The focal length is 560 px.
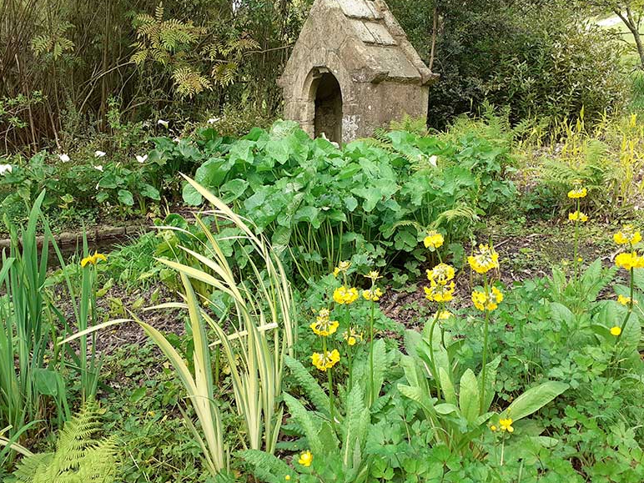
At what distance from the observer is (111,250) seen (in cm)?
420

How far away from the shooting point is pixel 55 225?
4.53 metres

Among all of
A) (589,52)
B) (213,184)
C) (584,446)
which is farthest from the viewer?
(589,52)

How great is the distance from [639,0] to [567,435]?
844cm

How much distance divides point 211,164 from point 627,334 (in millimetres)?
2027

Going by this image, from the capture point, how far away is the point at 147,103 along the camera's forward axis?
673 centimetres

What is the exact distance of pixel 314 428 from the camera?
1.51 meters

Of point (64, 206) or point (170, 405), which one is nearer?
point (170, 405)

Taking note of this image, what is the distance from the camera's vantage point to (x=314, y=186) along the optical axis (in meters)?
2.66

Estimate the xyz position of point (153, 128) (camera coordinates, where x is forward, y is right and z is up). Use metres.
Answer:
(6.73, -2.02, 1.36)

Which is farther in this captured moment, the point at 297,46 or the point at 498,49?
the point at 498,49

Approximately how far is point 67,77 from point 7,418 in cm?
553

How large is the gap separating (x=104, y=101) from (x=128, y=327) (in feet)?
15.2

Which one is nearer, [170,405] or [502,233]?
[170,405]

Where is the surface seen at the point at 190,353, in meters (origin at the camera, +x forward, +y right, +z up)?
(1.93, -0.45, -0.39)

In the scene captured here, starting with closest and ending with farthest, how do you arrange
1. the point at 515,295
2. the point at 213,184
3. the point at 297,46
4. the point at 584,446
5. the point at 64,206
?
1. the point at 584,446
2. the point at 515,295
3. the point at 213,184
4. the point at 64,206
5. the point at 297,46

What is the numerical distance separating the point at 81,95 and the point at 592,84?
19.4ft

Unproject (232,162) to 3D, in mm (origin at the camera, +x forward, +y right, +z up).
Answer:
(2873, -460, 407)

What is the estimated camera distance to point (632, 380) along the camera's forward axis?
1575 mm

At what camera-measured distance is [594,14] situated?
28.5ft

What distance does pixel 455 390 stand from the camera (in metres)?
1.73

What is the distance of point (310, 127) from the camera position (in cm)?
561

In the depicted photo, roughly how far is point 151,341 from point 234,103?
4.89m
